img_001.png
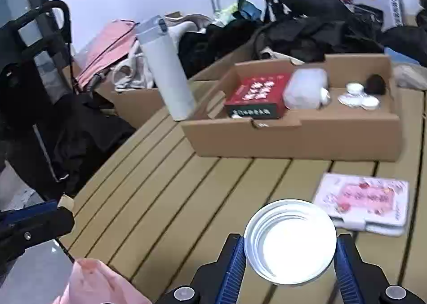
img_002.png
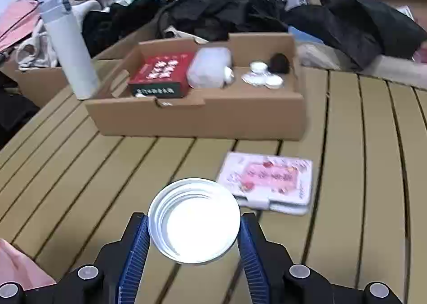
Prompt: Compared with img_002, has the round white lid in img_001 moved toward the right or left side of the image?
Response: Right

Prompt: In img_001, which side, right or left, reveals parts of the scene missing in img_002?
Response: Left

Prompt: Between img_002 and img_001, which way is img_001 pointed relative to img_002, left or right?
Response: Left

